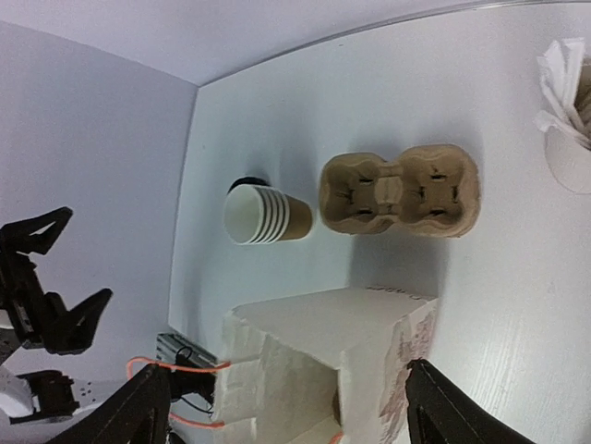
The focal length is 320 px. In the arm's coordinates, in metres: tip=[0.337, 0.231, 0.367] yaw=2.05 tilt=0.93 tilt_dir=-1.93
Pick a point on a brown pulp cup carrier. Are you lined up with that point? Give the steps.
Brown pulp cup carrier: pixel (426, 193)
Where the gripper would land if lowered vertically: (472, 295)
Offset right in the picture ≈ -0.041 m
Offset up in the picture ≈ 0.133 m
Picture right, in the arm's axes = (cos(yaw), sin(yaw)) = (cos(2.05), sin(2.05)) = (-0.461, 0.887)
Picture up, in the arm's axes = (-sin(yaw), cos(yaw)) = (-0.887, -0.461)
Move = offset right × picture right + offset up × picture up = -0.041 × (-0.461, 0.887) + 0.133 × (-0.887, -0.461) = (-0.099, -0.098) m
New position = tip + move = (0.337, 0.231) + (-0.099, -0.098) = (0.238, 0.133) m
Distance to move = √((-0.099)² + (-0.098)²) = 0.139 m
Lined up (within 0.02 m)? 0.139 ≥ 0.02, so no
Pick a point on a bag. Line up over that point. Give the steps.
Bag: pixel (317, 372)
Where the gripper would land if lowered vertically: (472, 295)
Offset right in the picture ≈ -0.176 m
Offset up in the picture ≈ -0.089 m
Picture right, in the arm's axes = (cos(yaw), sin(yaw)) = (cos(2.05), sin(2.05)) = (-0.461, 0.887)
Picture up, in the arm's axes = (-sin(yaw), cos(yaw)) = (-0.887, -0.461)
Move = offset right × picture right + offset up × picture up = -0.176 × (-0.461, 0.887) + (-0.089) × (-0.887, -0.461) = (0.160, -0.115) m
New position = tip + move = (0.337, 0.231) + (0.160, -0.115) = (0.497, 0.116) m
Distance to move = √(0.160² + (-0.115)²) = 0.197 m
Already lined up (within 0.02 m)? 0.197 ≥ 0.02, so no
